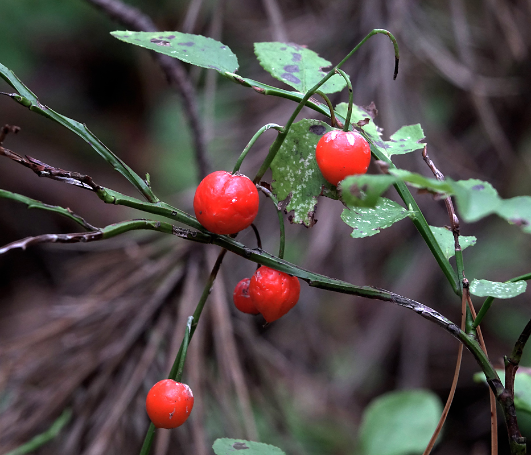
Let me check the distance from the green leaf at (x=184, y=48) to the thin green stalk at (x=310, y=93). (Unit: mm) 22 mm
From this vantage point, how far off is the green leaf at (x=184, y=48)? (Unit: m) 0.096 m
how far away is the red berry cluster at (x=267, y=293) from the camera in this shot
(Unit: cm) 9.4 cm
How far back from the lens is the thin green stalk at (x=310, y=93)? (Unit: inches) 3.4 in
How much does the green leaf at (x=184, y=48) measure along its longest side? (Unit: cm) 1.9 cm
